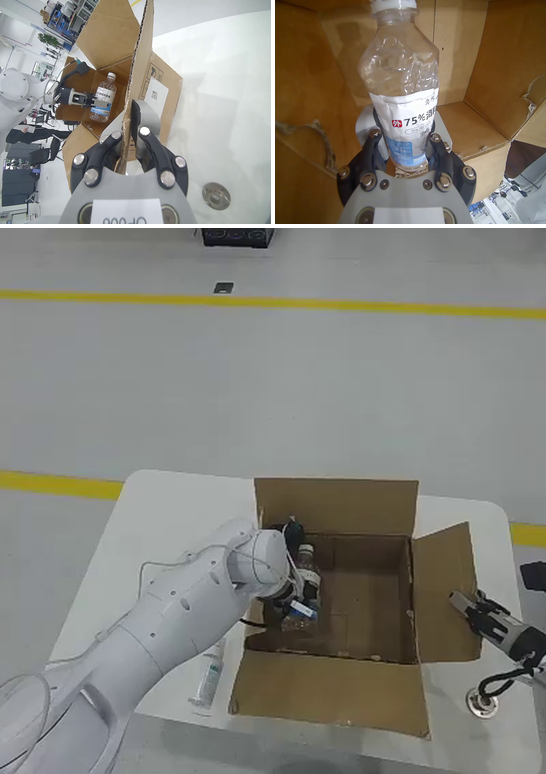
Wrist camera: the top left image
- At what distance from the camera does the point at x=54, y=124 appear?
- 387.8 centimetres
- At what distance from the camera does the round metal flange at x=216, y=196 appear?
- 19.8 centimetres
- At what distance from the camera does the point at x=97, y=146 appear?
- 7.9 centimetres
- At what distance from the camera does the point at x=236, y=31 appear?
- 24.3 centimetres
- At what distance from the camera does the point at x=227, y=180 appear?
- 19.9 centimetres
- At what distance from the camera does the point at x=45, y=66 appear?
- 522.0 centimetres
